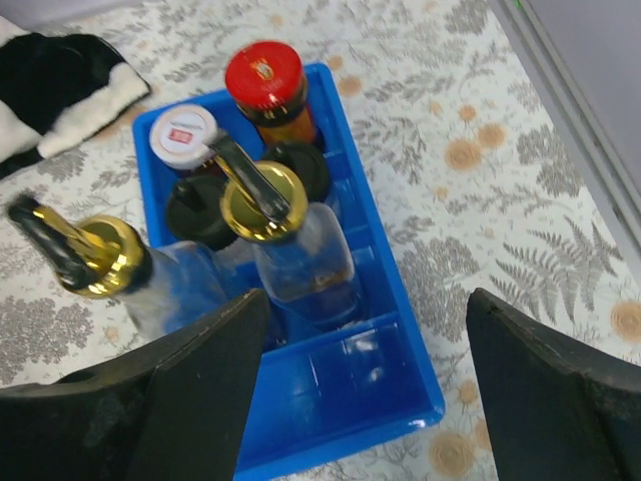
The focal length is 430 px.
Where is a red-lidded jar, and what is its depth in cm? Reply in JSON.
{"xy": [264, 72], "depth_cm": 35.4}
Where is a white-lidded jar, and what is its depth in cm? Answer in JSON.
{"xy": [184, 129], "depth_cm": 38.9}
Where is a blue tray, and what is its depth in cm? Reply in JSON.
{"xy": [347, 390], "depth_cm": 40.4}
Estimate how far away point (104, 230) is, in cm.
17.5
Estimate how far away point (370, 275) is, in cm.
41.2
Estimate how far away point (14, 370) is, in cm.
43.1
